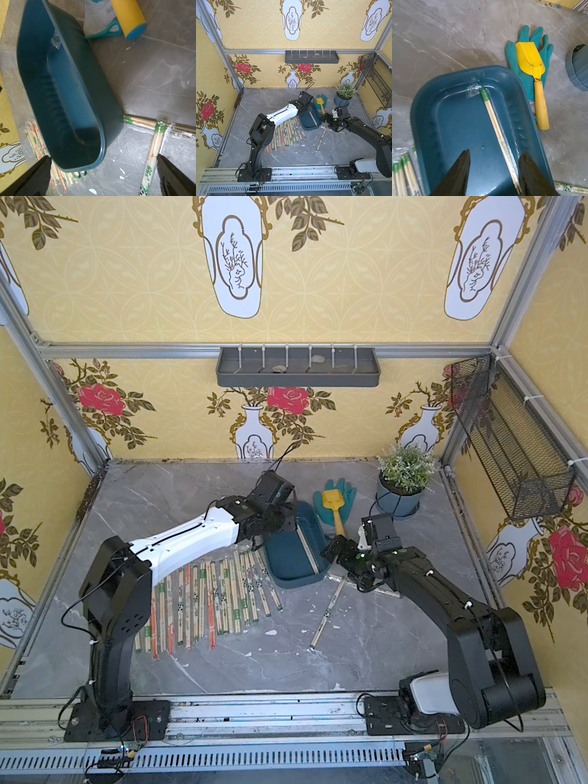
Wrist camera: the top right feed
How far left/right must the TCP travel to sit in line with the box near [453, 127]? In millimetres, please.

left: 69

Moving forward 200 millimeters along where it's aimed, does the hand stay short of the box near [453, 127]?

no

